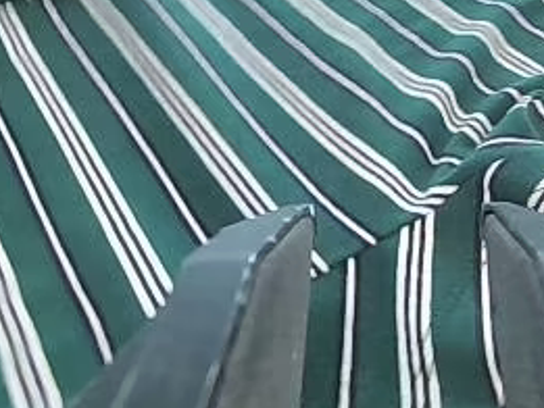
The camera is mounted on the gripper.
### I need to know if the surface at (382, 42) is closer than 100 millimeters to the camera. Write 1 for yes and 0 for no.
0

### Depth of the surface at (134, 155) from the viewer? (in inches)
I'd say 10.1 inches.

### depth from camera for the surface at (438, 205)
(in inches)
I'd say 7.5 inches.

